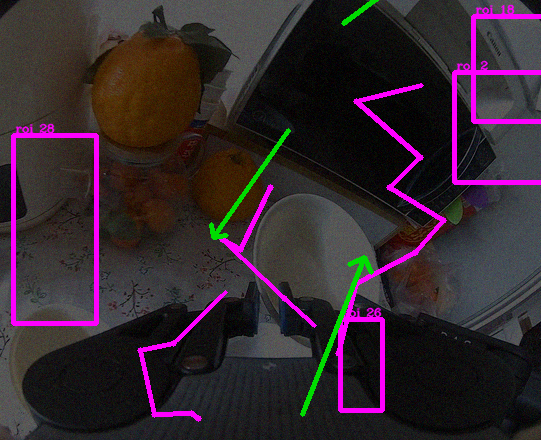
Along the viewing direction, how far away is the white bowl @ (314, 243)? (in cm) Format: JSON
{"answer_cm": 20.2}
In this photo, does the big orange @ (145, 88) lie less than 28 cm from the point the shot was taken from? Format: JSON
{"answer": true}
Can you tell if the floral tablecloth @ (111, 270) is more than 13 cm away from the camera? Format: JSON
{"answer": true}
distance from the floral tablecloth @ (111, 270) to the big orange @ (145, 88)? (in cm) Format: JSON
{"answer_cm": 18.6}
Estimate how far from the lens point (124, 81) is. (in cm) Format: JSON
{"answer_cm": 12.6}
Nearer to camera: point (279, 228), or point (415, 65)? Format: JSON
{"answer": "point (279, 228)"}
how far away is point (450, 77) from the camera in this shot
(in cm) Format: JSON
{"answer_cm": 24.0}
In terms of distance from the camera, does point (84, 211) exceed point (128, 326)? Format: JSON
{"answer": true}
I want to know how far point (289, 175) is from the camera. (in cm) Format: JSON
{"answer_cm": 43.1}
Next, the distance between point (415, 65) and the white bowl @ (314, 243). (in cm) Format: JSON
{"answer_cm": 28.1}
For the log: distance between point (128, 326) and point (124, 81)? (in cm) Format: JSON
{"answer_cm": 15.0}
